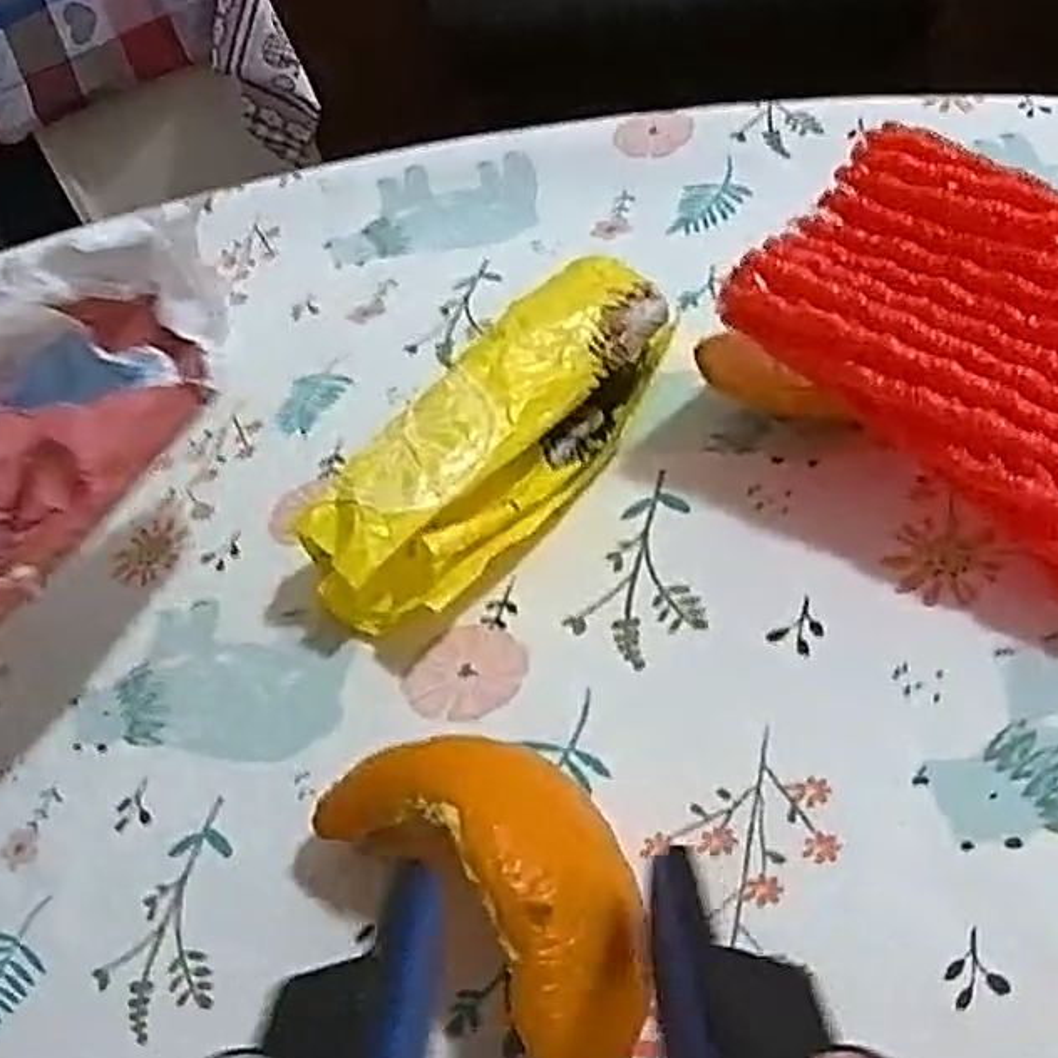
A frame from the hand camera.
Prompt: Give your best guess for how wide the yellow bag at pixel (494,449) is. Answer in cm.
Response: 3.5

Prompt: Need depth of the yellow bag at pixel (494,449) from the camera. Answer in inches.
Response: 7.5

